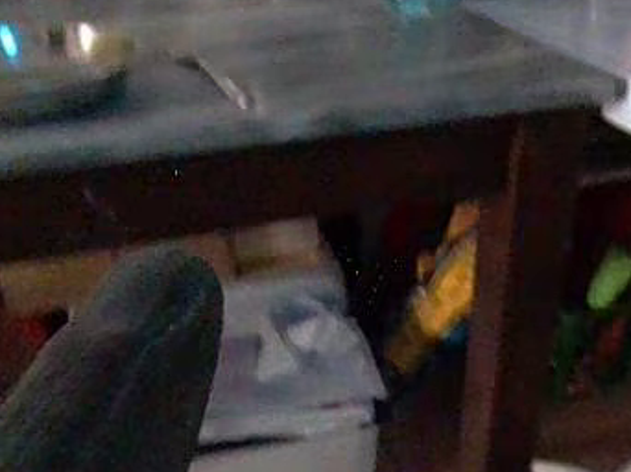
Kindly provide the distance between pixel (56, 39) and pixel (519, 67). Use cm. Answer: about 35.1 cm
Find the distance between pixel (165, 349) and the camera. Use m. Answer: about 0.081 m
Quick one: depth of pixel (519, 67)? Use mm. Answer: about 586 mm
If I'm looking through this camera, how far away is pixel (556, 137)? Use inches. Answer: about 23.1 in
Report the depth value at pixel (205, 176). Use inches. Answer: about 20.6 in
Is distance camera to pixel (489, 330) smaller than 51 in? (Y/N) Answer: Y
